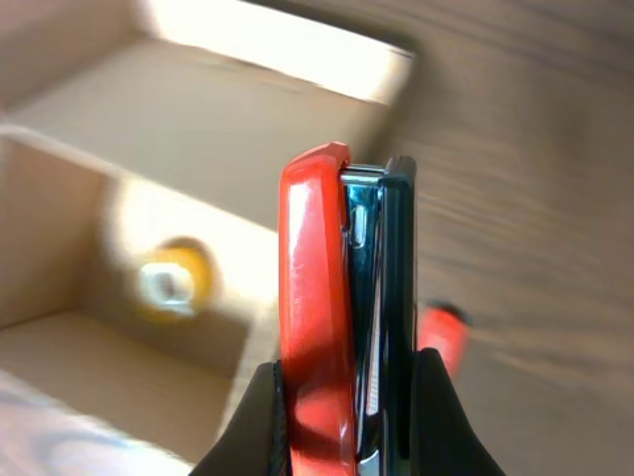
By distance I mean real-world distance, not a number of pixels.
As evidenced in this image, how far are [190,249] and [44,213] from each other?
0.315ft

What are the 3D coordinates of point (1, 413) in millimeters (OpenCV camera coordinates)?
(-273, 152, 387)

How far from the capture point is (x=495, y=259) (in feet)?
0.926

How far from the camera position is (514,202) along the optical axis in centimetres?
27.7

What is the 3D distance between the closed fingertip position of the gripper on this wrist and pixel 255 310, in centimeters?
23.5

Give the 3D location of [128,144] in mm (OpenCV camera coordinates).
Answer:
(-103, -51, 242)

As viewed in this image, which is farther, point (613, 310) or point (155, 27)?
point (155, 27)

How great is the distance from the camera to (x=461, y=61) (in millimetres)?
279

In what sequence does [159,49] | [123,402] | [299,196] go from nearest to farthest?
[299,196]
[123,402]
[159,49]

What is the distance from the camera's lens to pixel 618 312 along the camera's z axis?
0.873ft

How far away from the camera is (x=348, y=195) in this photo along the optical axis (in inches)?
3.05

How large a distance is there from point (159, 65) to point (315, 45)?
10.8 cm

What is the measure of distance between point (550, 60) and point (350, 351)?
275mm

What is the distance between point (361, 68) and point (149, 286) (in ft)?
0.733

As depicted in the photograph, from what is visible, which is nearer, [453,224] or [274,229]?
[274,229]

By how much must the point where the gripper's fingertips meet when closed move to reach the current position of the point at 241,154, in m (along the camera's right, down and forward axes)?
(-0.048, -0.082, 0.150)

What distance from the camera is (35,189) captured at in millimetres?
271

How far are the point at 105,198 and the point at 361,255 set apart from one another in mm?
305

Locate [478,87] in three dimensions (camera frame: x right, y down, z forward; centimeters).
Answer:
(10.8, -10.0, 27.8)

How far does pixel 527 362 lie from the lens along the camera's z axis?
28.1 cm

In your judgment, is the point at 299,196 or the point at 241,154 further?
the point at 241,154

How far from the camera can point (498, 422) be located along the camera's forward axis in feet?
0.946

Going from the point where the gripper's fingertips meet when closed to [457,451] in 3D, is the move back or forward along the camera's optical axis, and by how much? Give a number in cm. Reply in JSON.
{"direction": "back", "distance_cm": 4.0}

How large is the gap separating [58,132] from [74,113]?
1.8 cm

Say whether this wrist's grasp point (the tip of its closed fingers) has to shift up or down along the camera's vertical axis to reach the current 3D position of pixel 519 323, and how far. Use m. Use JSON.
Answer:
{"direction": "down", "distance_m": 0.023}

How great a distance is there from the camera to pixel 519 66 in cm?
27.1

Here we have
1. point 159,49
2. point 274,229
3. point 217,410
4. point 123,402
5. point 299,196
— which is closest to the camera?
point 299,196
